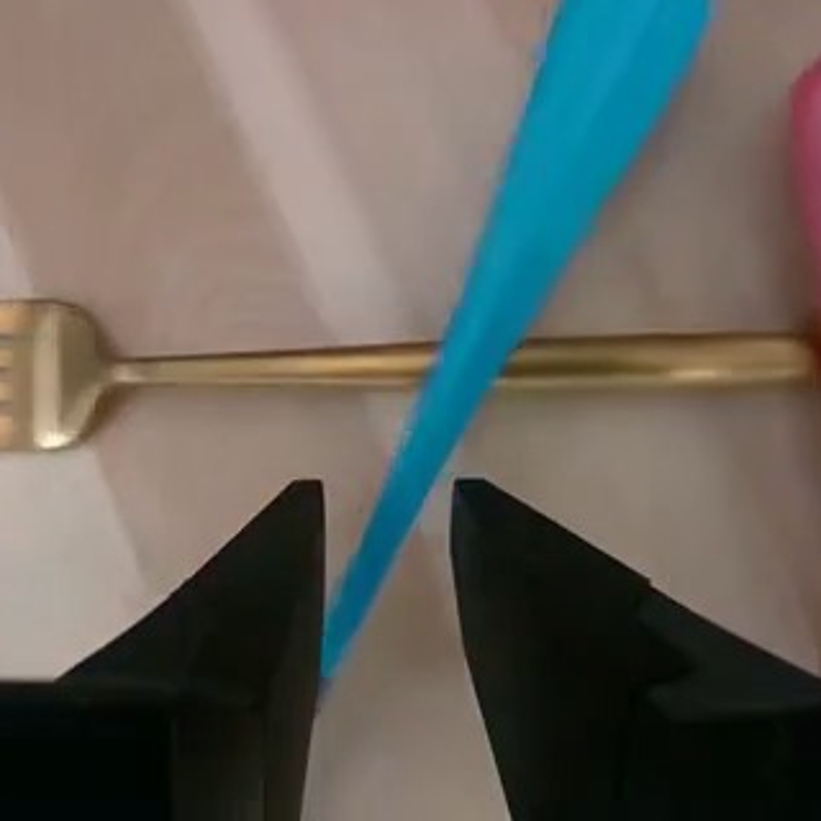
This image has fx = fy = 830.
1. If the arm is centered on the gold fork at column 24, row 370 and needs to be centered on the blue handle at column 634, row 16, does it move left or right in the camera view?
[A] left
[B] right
B
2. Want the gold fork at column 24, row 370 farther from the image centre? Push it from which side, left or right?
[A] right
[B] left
A
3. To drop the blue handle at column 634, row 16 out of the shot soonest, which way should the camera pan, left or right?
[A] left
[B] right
A
